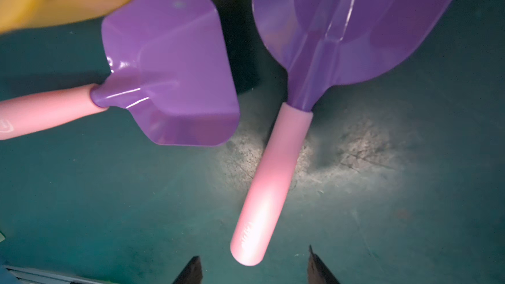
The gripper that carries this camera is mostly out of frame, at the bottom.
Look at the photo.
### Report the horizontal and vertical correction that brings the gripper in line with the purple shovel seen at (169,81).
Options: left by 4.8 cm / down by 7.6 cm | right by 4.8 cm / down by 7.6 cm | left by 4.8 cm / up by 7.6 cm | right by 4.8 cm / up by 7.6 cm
left by 4.8 cm / up by 7.6 cm

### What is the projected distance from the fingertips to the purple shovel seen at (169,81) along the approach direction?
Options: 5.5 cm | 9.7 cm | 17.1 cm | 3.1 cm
5.5 cm

